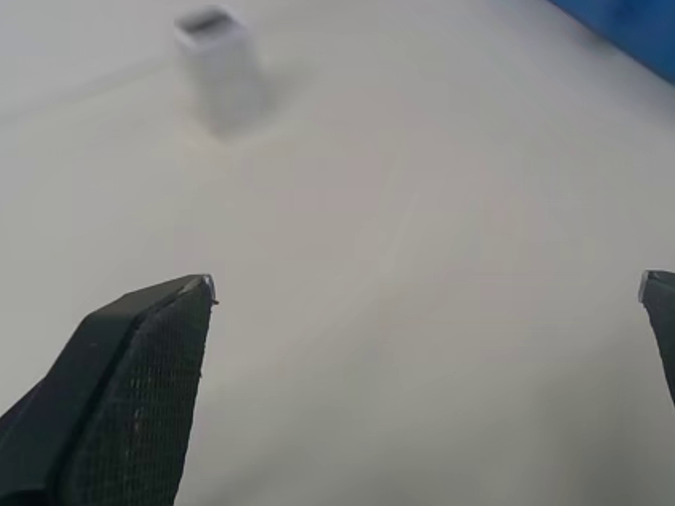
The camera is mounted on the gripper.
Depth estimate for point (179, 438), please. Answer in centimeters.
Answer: Estimated at 9 centimeters.
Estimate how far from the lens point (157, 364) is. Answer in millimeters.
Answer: Roughly 79 millimeters from the viewpoint.
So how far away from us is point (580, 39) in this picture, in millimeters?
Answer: 229 millimeters from the camera.
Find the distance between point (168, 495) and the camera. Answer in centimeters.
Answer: Estimated at 8 centimeters.
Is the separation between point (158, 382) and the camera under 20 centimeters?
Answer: yes
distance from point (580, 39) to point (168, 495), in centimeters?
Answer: Roughly 22 centimeters.
